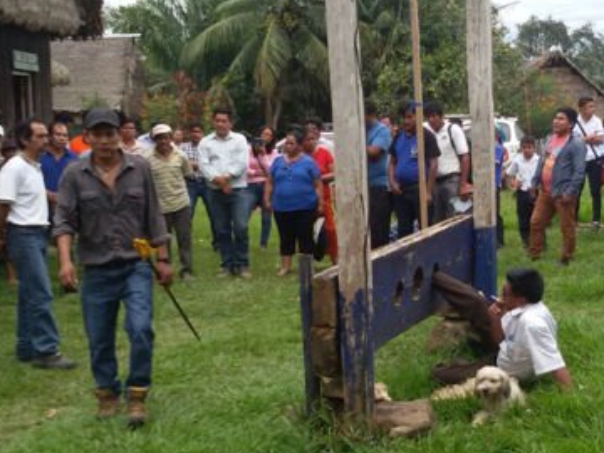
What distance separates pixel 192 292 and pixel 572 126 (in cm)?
429

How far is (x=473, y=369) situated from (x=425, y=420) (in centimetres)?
101

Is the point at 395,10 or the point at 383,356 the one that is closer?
the point at 383,356

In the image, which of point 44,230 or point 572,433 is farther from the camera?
point 44,230

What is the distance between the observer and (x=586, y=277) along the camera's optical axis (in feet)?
32.4

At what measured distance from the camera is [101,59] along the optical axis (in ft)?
99.4

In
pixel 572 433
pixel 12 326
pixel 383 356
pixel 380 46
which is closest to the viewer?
pixel 572 433

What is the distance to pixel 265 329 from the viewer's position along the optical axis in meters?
8.68

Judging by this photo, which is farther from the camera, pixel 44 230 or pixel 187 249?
pixel 187 249

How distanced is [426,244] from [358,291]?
4.24 ft

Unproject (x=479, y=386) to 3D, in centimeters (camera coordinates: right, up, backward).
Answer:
(91, -83, -550)

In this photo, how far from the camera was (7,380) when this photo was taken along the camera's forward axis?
24.4ft

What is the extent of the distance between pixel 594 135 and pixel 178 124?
18.4m

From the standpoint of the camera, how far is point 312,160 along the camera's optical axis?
36.7 ft

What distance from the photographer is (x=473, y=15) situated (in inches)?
280

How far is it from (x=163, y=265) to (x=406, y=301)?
1.40m

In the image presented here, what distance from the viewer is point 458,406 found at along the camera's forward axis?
5760mm

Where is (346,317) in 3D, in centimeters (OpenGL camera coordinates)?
(22, -45, -531)

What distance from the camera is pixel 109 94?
97.8 ft

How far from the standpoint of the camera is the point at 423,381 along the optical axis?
6.50 meters

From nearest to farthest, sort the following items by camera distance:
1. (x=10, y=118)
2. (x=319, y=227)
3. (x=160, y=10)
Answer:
1. (x=319, y=227)
2. (x=10, y=118)
3. (x=160, y=10)

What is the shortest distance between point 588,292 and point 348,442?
4.59m

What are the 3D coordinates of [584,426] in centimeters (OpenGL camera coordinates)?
(140, -99, -523)
